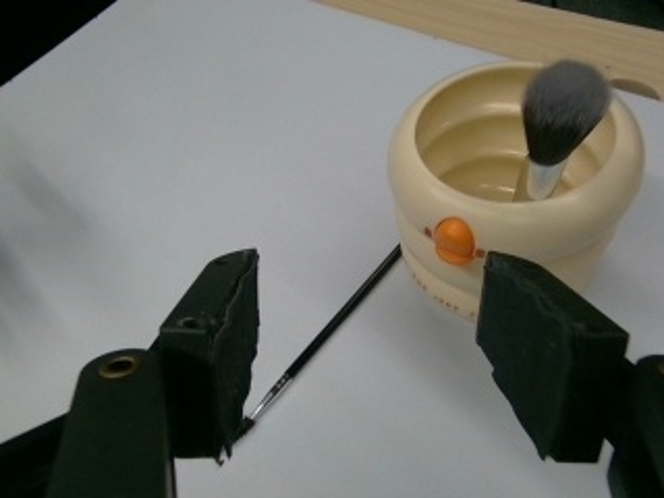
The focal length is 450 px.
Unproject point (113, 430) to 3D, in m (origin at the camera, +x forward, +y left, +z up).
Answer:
(0.054, 0.027, -0.022)

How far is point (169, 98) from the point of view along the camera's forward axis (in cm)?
42.2

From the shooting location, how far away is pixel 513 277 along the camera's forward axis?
0.281ft

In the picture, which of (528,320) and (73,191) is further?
(73,191)

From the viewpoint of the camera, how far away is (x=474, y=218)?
0.564 ft

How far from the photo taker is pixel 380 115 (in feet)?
1.118

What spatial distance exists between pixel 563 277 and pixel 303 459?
0.152 metres

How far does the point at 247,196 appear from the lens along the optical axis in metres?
0.333

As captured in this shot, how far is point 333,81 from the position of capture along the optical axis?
37.4 cm

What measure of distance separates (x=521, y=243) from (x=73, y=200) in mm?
363

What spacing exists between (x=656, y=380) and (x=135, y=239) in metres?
0.338

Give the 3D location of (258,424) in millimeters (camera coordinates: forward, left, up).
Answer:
(245, 40, -96)

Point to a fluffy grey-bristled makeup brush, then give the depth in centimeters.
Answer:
(559, 115), 12.2 centimeters

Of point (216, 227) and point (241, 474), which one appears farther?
point (216, 227)

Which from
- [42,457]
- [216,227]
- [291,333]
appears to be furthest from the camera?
[216,227]

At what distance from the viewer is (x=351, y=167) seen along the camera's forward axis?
32.2cm

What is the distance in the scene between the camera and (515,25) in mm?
397

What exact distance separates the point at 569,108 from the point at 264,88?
31.5cm
